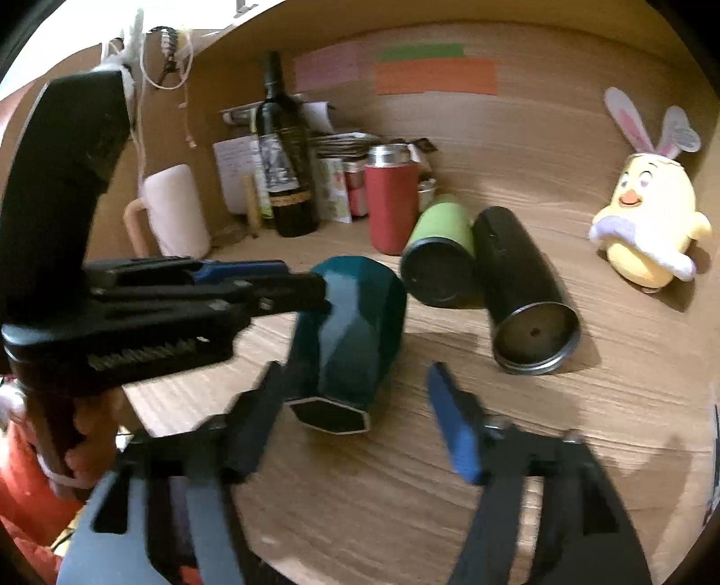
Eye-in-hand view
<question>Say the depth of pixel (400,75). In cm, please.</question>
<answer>35.2 cm</answer>
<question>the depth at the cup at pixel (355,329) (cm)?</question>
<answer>13.0 cm</answer>
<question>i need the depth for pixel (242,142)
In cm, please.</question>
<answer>40.5 cm</answer>
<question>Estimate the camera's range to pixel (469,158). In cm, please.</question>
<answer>38.5 cm</answer>
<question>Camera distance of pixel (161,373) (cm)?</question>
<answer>6.0 cm</answer>
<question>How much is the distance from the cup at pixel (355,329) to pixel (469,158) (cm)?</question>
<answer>39.8 cm</answer>
